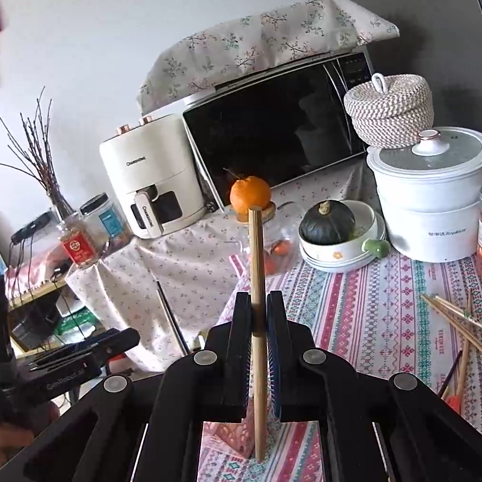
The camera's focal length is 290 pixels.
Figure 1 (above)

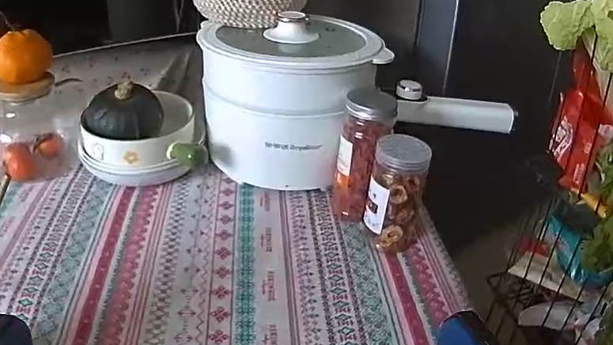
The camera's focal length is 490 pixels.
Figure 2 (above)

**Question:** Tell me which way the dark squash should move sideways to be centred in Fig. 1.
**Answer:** Left

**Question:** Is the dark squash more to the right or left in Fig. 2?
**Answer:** Left

